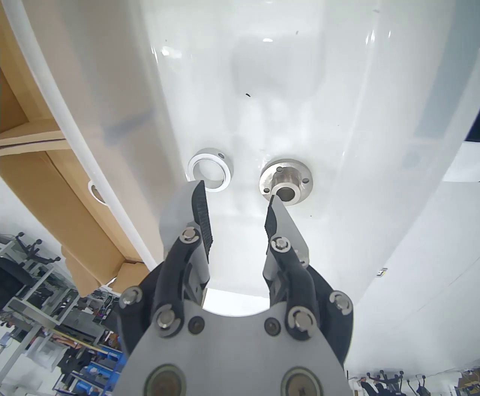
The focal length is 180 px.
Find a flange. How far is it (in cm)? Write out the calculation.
Position in the image: (287, 179)
Opposite edges: (261, 174), (311, 189)
Size in pixels = sqrt((311 - 261)^2 + (189 - 174)^2) = 52 px
True size: about 5.4 cm
Depth = focal length * true size / size in pixels = 180 * 5.4 / 52 = 18.7 cm
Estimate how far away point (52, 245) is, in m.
2.209
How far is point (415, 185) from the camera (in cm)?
16.9
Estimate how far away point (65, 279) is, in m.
2.948
